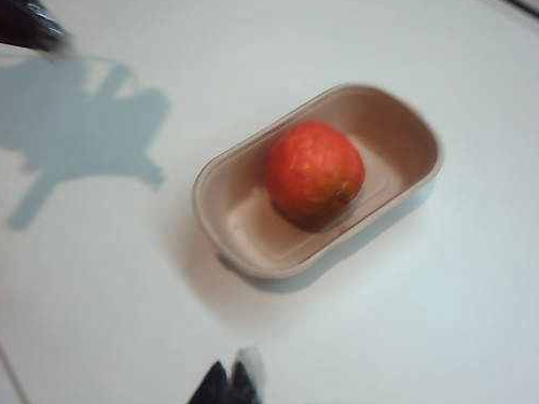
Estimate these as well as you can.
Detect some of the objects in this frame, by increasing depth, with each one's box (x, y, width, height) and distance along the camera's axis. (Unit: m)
red round fruit: [265, 121, 99, 107]; 0.342 m
beige oval tray: [193, 84, 249, 194]; 0.407 m

